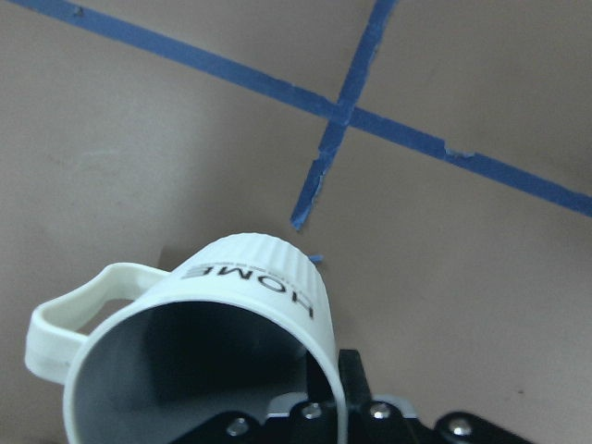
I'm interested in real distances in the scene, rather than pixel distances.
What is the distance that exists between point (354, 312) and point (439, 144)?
98 millimetres

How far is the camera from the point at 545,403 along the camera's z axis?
23.9 centimetres

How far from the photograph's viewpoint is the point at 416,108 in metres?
0.213

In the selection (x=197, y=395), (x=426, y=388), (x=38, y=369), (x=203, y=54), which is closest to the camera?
(x=38, y=369)

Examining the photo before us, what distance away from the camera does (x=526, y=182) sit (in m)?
0.218

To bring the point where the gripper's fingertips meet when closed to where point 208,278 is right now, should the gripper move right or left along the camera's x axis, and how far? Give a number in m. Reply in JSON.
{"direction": "left", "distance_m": 0.040}

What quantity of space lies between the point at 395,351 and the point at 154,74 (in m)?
0.192

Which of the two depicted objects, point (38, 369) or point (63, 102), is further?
point (63, 102)

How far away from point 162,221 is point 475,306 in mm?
172

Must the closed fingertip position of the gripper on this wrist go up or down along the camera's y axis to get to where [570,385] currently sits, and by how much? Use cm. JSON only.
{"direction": "down", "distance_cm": 3.2}

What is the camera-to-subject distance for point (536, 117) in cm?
21.3

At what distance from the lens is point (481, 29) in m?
0.206

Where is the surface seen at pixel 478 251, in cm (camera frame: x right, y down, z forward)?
(9.4, 1.4, 22.5)

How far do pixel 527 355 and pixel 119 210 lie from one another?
0.763ft

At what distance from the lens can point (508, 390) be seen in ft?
0.781

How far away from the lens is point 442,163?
217mm

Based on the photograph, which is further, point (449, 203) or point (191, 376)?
point (449, 203)

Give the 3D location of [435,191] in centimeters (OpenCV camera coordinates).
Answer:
(7.0, -1.7, 22.0)

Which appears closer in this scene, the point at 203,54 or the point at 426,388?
the point at 203,54

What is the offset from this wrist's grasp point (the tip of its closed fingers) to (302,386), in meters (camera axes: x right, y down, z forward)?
(-0.011, 0.020, 0.045)

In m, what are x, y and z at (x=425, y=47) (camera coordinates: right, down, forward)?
(0.062, -0.086, 0.208)

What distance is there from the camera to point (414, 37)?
208 millimetres

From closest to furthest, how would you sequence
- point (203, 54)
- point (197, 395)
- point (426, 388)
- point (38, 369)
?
point (38, 369)
point (197, 395)
point (203, 54)
point (426, 388)

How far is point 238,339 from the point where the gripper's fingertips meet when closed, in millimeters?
74

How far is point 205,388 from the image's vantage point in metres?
0.196

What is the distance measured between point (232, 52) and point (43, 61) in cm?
9.4

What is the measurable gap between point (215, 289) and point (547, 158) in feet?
0.600
